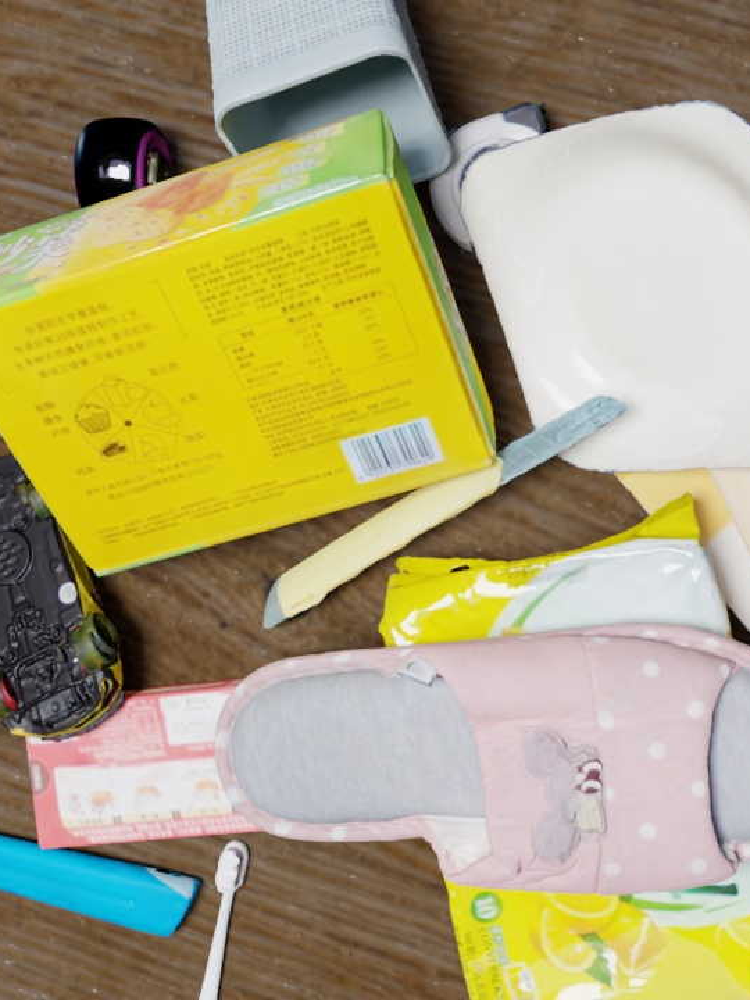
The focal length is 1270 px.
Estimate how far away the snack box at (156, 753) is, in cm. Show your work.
Edge pixels: (38, 843), (236, 682)
Actual size ≈ 13.2 cm
Size in the image = √((236 − 38)² + (843 − 682)²) = 255 px
Distance = focal length × actual size / size in the image = 1270 × 13.2 / 255 = 65.7 cm
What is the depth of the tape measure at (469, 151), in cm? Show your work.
Edge pixels: (536, 103), (453, 240)
Actual size ≈ 7.8 cm
Size in the image = √((536 − 453)² + (240 − 103)²) = 160 px
Distance = focal length × actual size / size in the image = 1270 × 7.8 / 160 = 61.9 cm
